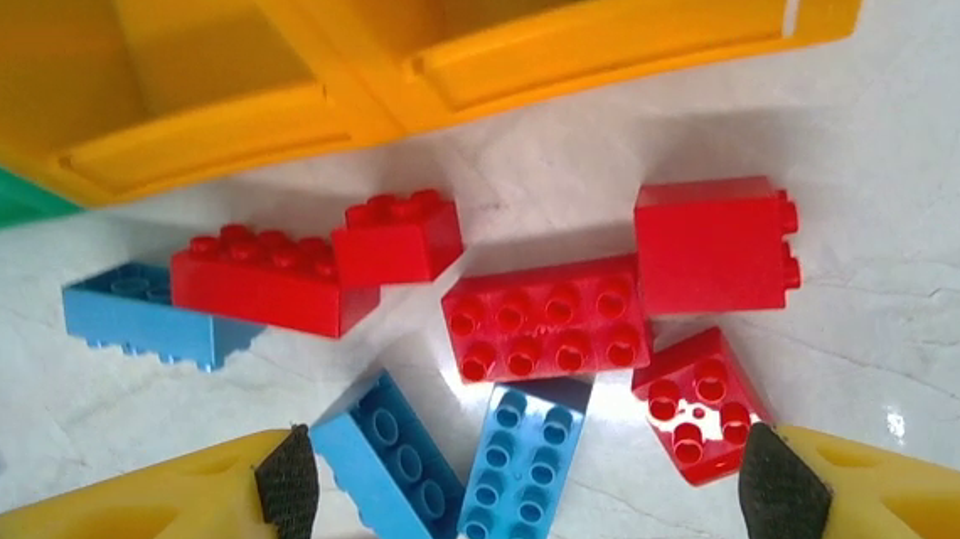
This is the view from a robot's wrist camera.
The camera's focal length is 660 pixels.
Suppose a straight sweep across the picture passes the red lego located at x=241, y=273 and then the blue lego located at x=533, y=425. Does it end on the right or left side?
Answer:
right
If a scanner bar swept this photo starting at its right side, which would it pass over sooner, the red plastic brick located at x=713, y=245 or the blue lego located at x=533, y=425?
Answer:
the red plastic brick
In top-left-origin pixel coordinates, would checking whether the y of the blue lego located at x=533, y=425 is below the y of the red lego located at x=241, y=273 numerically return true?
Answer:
no
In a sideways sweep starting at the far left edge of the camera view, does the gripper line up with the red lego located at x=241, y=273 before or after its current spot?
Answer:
before
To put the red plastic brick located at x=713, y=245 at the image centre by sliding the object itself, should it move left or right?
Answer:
left
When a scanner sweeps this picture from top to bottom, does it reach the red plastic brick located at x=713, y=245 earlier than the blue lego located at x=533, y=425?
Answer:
yes
